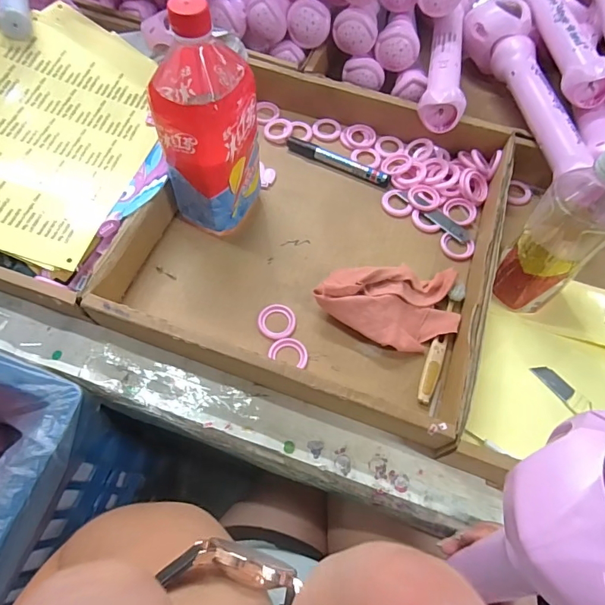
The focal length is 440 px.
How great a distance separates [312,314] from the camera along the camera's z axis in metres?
0.453

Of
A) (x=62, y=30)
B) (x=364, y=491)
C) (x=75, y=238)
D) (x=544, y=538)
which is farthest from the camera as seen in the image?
(x=62, y=30)

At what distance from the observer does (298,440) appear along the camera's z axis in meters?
0.403

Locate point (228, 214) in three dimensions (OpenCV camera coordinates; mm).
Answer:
(-78, -92, 464)

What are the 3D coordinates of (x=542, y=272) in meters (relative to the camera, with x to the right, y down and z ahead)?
(0.217, -0.027, 0.400)

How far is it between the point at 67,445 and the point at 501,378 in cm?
40.7

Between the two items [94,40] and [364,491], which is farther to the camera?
[94,40]

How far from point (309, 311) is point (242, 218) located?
13.2cm

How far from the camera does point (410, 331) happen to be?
0.443m

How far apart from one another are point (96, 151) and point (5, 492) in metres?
0.345

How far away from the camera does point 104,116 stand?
20.19 inches

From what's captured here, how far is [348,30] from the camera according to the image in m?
0.540

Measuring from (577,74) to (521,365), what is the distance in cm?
32.2

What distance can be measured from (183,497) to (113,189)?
2.489 feet

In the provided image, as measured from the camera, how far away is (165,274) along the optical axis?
467 mm

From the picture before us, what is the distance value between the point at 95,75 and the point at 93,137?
0.095 meters

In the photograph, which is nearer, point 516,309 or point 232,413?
point 232,413

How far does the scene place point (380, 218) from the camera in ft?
1.686

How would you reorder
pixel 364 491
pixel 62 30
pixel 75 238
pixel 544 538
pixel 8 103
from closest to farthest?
pixel 544 538, pixel 364 491, pixel 75 238, pixel 8 103, pixel 62 30

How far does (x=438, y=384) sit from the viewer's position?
424 mm

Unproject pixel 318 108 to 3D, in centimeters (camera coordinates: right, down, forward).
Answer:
(2.0, -24.9, 56.9)

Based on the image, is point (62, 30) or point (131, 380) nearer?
point (131, 380)

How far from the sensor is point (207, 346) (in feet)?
1.236
